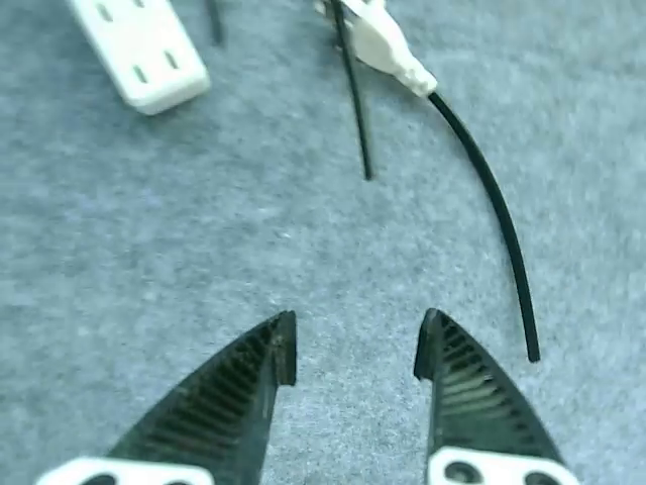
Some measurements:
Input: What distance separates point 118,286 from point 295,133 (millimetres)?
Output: ~95 millimetres
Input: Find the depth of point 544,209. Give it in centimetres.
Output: ~20.4 centimetres
